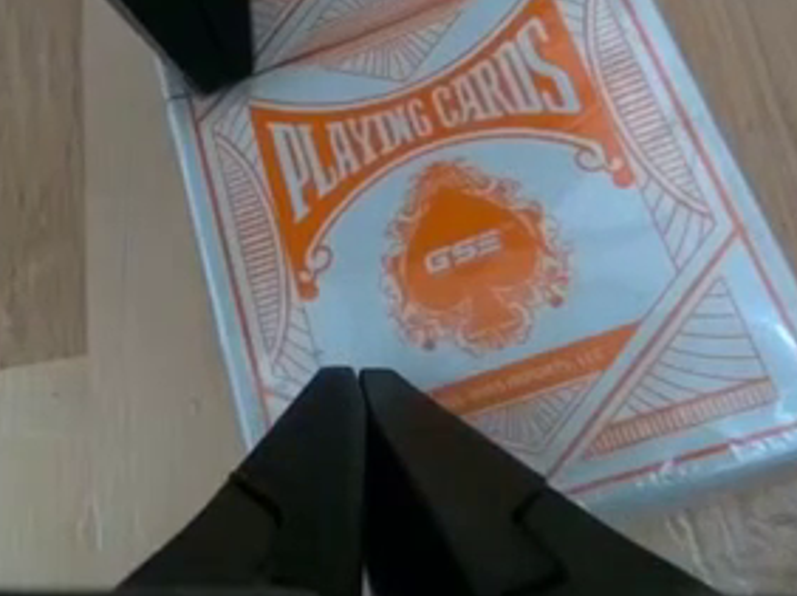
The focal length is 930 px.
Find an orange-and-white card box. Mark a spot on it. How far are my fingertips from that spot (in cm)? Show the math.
Where the fingertips would meet: at (365, 405), depth ≈ 10.9 cm
Orange-and-white card box: at (484, 230), depth ≈ 11.4 cm
Ahead = object depth - fingertip depth = 11.4 - 10.9 = 0.5 cm
Right of the fingertips ≈ 1.5 cm
Down from the fingertips ≈ -2.1 cm
Distance = √(ahead² + right² + down²) = √(0.5² + 1.5² + (-2.1)²) = 2.6 cm
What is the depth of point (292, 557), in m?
0.063
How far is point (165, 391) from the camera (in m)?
0.121
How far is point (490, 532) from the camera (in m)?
0.067
